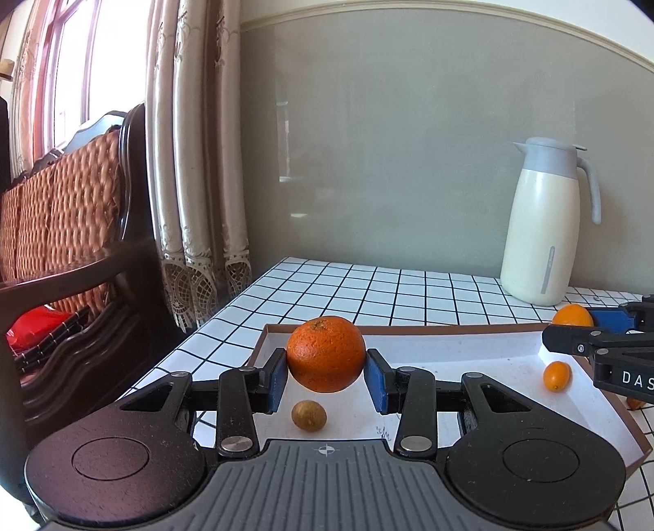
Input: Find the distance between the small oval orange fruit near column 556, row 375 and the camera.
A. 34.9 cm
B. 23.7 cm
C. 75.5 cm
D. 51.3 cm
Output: B
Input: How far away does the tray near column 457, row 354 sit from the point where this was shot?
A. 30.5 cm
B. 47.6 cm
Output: A
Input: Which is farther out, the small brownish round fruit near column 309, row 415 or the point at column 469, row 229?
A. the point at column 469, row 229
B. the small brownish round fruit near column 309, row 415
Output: A
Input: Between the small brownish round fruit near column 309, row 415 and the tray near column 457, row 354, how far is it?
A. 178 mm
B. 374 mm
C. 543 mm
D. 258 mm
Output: A
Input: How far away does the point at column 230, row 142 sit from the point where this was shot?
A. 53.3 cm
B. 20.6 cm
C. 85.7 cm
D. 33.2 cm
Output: A
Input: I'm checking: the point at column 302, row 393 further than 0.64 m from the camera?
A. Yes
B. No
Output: B
